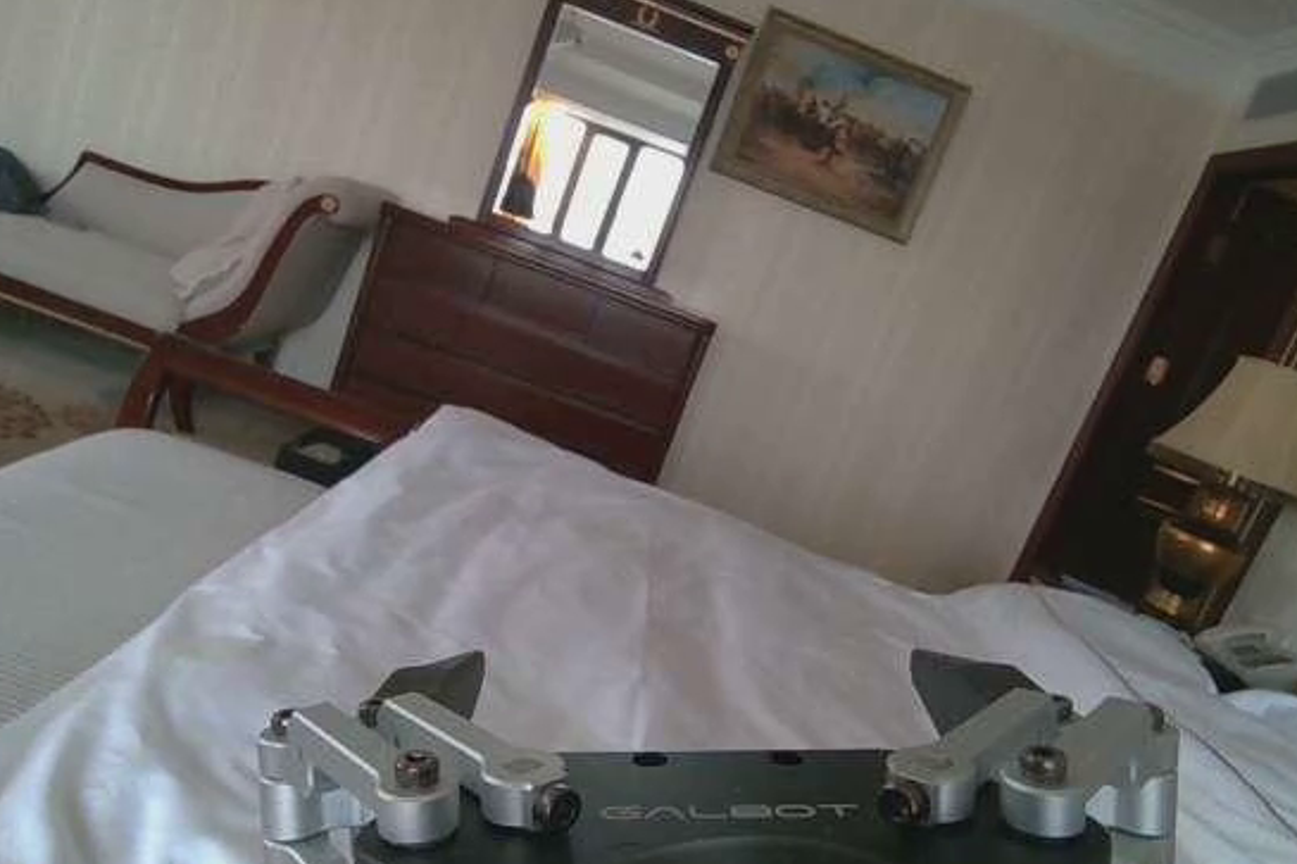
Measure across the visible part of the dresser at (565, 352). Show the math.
Actual size ≈ 115.3 cm
Edge pixels: (359, 294), (689, 388)
Size in the image = √((689 − 359)² + (388 − 294)²) = 343 px
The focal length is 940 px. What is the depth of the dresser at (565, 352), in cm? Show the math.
Distance from the camera = focal length × actual size / size in the image = 940 × 115.3 / 343 = 316.0 cm
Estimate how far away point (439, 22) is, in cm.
338.8
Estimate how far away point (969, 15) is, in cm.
344.3
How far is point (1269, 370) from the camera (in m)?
2.387
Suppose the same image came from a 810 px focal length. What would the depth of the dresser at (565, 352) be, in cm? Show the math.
Distance from the camera = focal length × actual size / size in the image = 810 × 115.3 / 343 = 272.3 cm
